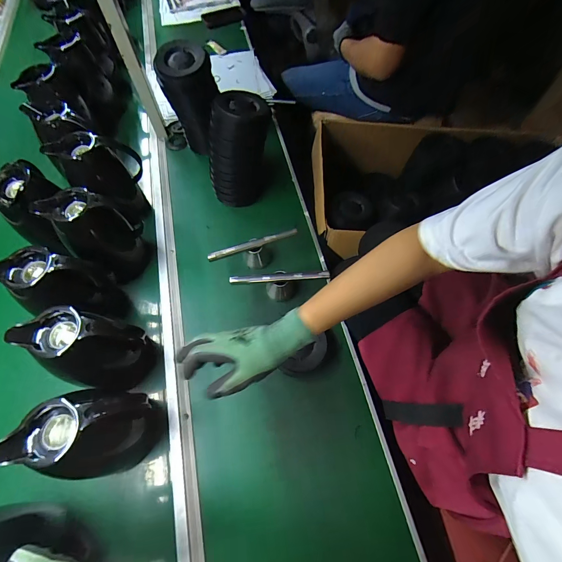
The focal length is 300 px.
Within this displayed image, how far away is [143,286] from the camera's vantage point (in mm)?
725

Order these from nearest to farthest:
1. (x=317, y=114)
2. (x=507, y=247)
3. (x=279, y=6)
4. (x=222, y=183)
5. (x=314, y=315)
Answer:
1. (x=507, y=247)
2. (x=314, y=315)
3. (x=222, y=183)
4. (x=317, y=114)
5. (x=279, y=6)

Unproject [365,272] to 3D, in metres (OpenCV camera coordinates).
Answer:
(0.110, -0.011, 0.397)

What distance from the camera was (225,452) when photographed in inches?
20.66

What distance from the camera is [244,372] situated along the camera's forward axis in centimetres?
39.1

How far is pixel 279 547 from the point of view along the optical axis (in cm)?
44.4

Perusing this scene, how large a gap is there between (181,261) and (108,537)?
0.511m

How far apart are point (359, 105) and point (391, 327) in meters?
0.859

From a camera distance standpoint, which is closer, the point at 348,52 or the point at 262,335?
the point at 262,335

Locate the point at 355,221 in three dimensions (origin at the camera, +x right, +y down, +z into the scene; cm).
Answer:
(18.0, -14.5, 73.5)

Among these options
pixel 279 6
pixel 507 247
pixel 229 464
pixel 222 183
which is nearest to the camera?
pixel 507 247

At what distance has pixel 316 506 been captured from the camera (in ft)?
1.584

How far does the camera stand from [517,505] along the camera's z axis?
0.729 ft

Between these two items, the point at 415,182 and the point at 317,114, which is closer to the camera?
the point at 415,182

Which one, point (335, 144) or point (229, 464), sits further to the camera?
point (335, 144)

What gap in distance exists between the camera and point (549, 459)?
20.9cm

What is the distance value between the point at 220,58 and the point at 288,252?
29.51 inches

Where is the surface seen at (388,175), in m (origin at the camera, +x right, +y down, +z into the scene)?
(0.362, -0.353, 1.022)

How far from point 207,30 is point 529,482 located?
1552mm

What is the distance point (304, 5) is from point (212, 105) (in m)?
1.281

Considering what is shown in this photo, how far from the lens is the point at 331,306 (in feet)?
1.302

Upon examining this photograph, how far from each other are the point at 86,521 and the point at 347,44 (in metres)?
1.268

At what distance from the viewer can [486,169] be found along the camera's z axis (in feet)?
3.064
